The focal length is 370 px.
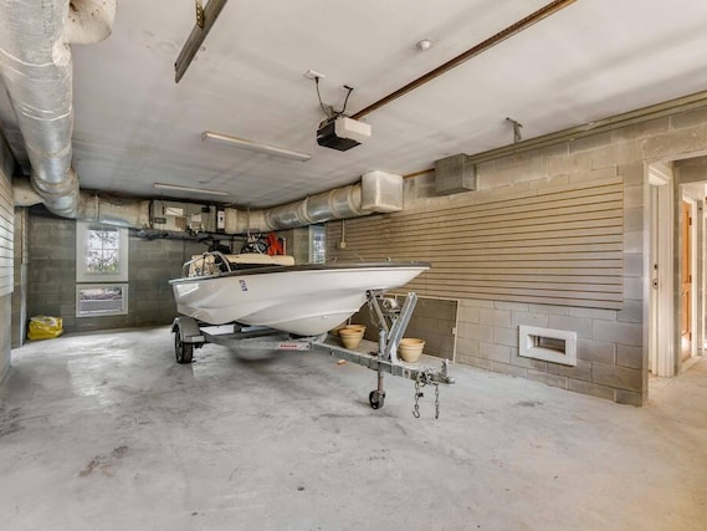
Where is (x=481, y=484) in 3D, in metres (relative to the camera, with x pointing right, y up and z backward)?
(0.72, -1.22, -2.09)

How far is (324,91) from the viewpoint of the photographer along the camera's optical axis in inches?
117

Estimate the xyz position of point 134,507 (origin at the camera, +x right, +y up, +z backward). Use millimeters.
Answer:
(-1093, -1211, -1852)

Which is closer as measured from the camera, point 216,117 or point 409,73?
point 409,73

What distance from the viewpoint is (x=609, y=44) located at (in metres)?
2.34

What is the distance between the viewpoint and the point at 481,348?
4588 mm

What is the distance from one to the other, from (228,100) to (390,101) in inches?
53.6

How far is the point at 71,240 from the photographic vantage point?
7118 millimetres

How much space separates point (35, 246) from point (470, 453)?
8.10 m

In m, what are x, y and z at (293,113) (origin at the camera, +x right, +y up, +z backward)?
(-0.54, 1.38, -3.38)

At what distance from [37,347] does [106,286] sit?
6.85 ft

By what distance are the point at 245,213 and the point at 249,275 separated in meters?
4.84

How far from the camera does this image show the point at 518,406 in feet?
10.9

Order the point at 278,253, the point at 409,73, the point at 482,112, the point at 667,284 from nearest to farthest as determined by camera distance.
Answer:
the point at 409,73, the point at 482,112, the point at 667,284, the point at 278,253

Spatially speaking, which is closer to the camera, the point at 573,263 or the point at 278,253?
the point at 573,263

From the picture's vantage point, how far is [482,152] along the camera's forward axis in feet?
14.6

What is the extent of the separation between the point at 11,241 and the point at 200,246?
4359 millimetres

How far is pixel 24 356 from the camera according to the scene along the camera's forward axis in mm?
5037

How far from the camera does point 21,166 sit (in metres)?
4.94

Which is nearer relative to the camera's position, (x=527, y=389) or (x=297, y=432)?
(x=297, y=432)

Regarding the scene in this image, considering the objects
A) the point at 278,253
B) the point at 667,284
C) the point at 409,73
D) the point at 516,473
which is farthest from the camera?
the point at 278,253

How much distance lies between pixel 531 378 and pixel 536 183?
214cm

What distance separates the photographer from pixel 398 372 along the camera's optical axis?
2.86 metres
